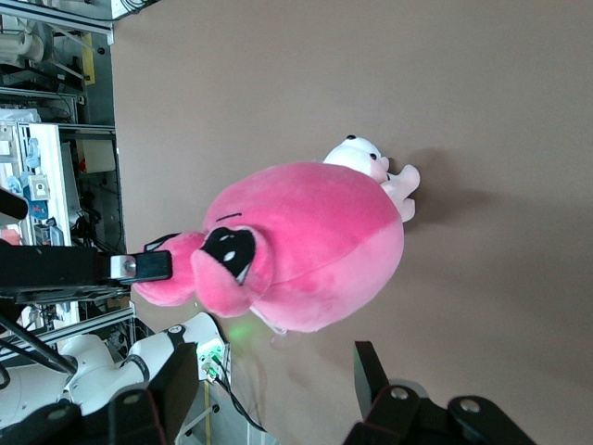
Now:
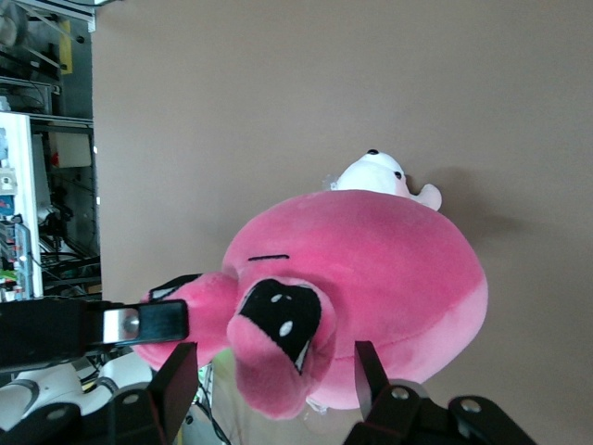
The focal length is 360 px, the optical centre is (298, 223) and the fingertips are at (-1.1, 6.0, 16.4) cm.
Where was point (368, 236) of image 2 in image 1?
[298, 193]
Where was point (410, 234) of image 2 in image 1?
[331, 189]
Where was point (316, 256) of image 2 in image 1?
[259, 211]
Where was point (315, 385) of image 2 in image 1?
[254, 295]
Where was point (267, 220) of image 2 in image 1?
[229, 190]
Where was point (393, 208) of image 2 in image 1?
[322, 172]
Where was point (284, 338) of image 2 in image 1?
[228, 261]
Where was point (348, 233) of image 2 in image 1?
[284, 192]
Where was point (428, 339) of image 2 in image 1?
[345, 265]
